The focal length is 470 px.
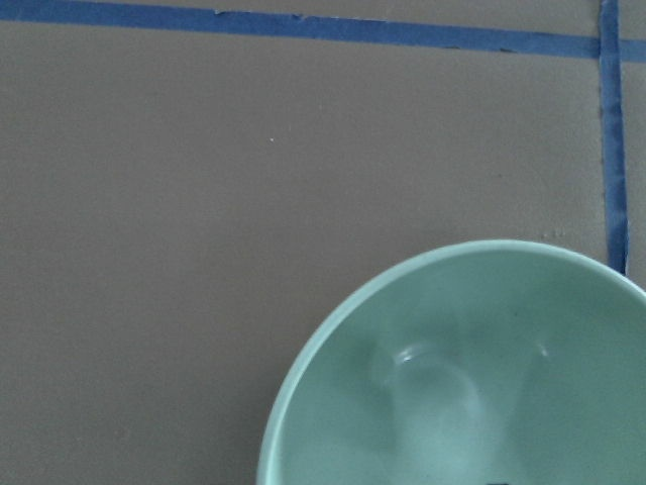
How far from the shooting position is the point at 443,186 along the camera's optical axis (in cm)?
19.2

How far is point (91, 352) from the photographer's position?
0.176 metres

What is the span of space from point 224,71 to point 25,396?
0.476ft

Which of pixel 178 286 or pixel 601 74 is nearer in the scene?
pixel 178 286

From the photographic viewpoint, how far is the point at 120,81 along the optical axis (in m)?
0.184

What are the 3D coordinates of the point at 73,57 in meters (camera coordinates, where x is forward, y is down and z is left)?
(0.183, -0.073, 0.098)

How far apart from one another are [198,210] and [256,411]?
8.1 centimetres

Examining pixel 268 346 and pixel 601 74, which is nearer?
pixel 268 346

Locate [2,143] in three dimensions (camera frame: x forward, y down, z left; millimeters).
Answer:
(178, -38, 123)

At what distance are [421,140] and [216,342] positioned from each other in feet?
0.377

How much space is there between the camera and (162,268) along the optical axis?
0.180 m

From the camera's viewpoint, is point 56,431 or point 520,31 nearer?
point 56,431

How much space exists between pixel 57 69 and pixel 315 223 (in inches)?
4.63

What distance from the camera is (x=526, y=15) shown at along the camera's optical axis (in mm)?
202

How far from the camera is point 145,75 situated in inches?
7.29

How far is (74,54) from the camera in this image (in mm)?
183

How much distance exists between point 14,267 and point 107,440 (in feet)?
0.241

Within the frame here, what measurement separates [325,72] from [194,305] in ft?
0.352

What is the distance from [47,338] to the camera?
175 mm

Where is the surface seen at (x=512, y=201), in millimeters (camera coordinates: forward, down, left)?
(194, -18, -78)

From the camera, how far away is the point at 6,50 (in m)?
0.181
